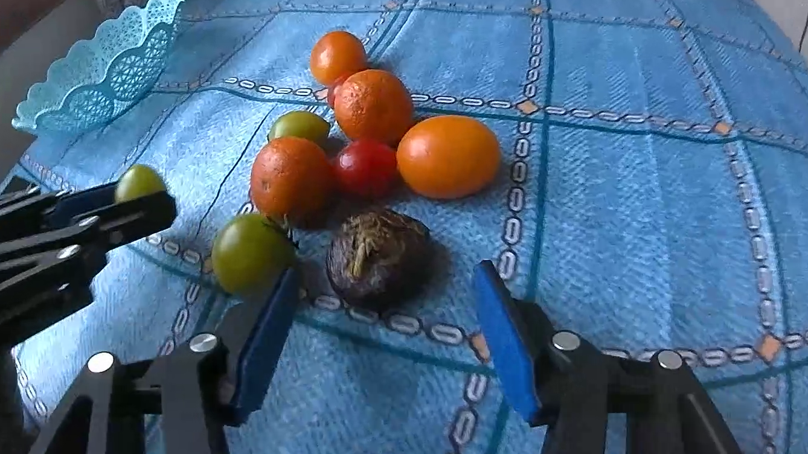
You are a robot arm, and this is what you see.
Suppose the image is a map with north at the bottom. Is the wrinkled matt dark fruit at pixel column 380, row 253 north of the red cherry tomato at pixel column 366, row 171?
yes
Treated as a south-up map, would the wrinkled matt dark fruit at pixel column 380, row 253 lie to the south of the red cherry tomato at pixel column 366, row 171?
no
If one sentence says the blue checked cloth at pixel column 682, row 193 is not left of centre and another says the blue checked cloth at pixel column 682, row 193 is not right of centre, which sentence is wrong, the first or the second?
the second
